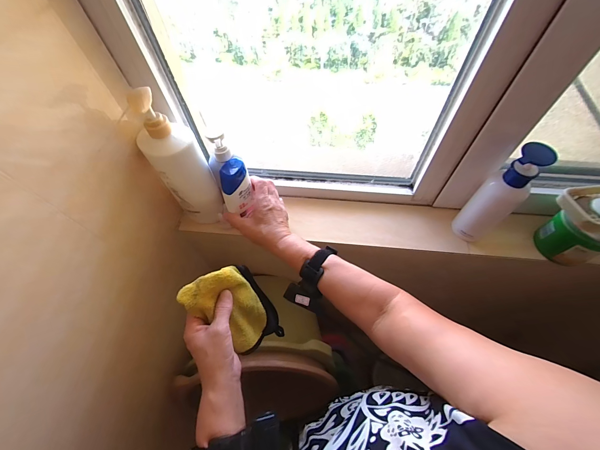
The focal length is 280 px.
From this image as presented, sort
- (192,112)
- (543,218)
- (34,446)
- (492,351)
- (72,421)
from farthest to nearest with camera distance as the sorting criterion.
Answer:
(192,112)
(543,218)
(72,421)
(34,446)
(492,351)

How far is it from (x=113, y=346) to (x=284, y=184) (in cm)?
41.9

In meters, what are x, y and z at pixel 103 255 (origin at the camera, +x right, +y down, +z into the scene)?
(-0.285, 0.044, 0.406)

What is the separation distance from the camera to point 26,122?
0.954 feet

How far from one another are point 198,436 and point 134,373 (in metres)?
0.247

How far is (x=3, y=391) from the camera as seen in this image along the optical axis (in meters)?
0.287

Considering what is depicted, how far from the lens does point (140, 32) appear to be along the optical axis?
0.373m

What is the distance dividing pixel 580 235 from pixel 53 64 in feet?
2.559

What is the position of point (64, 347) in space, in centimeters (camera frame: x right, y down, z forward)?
(-30.2, 15.7, 36.0)

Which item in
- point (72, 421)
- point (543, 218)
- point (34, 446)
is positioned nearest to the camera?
point (34, 446)

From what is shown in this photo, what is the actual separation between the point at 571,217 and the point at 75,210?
29.07 inches

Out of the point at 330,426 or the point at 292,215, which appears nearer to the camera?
the point at 330,426

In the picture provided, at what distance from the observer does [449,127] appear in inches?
16.94

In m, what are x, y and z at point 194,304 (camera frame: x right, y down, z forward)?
(-0.146, 0.110, 0.388)

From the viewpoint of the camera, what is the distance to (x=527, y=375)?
0.741ft

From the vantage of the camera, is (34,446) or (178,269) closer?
(34,446)

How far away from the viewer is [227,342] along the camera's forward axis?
37.3 centimetres

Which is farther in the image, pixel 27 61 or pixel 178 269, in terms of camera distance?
pixel 178 269

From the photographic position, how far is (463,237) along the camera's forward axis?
1.791 feet

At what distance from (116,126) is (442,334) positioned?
505 millimetres

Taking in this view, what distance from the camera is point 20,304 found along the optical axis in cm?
29.3

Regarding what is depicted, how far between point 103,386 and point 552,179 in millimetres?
870

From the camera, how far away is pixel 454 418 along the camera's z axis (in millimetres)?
253
